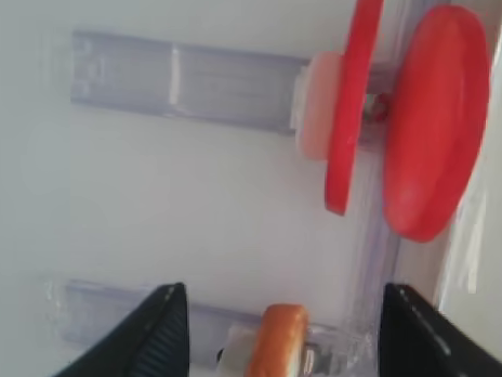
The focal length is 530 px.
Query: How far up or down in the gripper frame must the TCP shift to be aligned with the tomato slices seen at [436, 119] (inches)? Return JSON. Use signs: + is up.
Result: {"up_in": 1.2}
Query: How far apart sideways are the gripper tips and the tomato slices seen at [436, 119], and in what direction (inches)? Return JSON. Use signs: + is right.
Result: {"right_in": 1.9}
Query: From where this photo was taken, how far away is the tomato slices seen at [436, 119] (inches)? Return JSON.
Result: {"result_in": 6.3}
